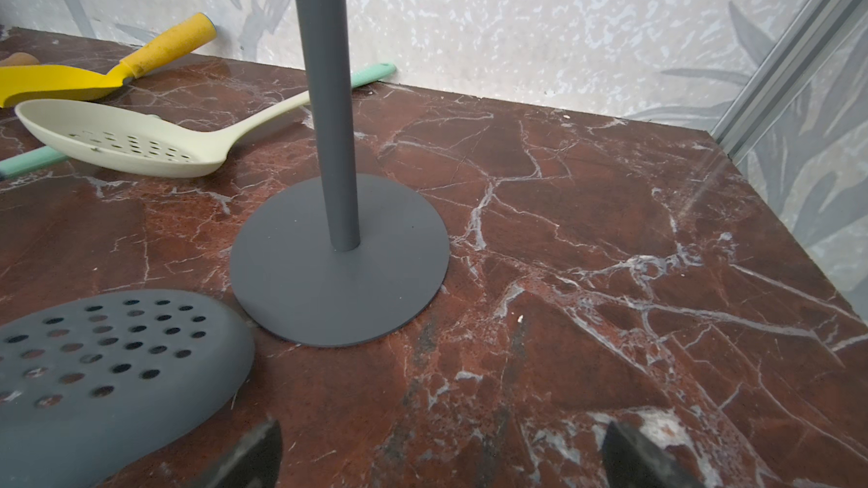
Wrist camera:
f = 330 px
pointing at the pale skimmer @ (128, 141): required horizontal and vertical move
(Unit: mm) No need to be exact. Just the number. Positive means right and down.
[-229, -46]

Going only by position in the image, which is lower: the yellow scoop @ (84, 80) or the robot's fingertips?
the robot's fingertips

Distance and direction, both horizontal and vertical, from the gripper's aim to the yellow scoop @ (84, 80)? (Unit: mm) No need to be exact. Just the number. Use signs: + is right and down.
[-338, -82]

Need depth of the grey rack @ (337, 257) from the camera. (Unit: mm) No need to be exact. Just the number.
213

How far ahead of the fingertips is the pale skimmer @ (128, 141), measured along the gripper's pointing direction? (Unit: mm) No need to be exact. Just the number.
182

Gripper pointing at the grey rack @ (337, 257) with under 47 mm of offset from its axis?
no

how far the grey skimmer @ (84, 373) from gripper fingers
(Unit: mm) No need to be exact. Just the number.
127

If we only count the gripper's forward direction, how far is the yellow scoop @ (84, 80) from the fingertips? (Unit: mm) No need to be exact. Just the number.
277

